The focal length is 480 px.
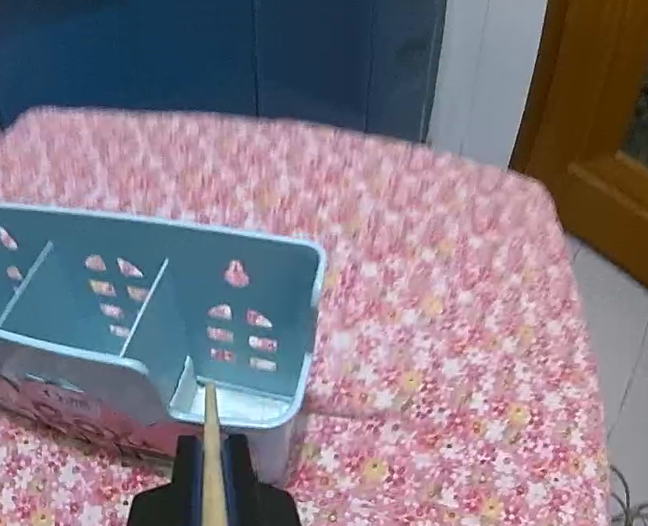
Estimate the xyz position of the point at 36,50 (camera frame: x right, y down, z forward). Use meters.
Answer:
(-0.346, -0.293, 0.494)

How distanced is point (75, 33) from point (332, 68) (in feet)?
1.949

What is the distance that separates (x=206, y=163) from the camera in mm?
398

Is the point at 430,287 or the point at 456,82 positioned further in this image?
the point at 456,82

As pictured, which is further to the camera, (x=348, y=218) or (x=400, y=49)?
(x=400, y=49)

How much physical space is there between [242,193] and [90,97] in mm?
393

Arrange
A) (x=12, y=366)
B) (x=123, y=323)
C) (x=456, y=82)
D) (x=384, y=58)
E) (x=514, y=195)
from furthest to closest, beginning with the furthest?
(x=456, y=82), (x=384, y=58), (x=514, y=195), (x=123, y=323), (x=12, y=366)

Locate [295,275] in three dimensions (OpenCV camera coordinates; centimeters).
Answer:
(-1.1, 0.5, 18.7)

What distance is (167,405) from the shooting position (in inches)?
6.32

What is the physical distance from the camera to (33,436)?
21.1cm

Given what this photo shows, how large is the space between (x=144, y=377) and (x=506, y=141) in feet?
4.821

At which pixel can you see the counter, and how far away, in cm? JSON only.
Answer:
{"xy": [440, 333], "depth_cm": 28.8}

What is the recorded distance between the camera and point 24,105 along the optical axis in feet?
1.706

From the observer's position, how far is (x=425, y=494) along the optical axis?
21.9cm

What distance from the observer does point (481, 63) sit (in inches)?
51.09

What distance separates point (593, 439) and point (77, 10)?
0.699 meters

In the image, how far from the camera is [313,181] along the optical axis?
1.277 ft

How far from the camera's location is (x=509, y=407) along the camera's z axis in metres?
0.257
